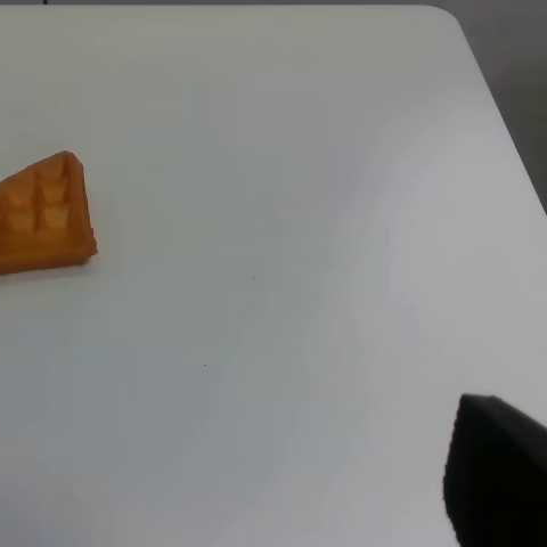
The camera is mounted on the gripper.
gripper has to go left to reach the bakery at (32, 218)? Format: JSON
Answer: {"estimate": true}
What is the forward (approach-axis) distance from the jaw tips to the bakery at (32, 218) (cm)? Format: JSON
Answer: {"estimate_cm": 33.8}
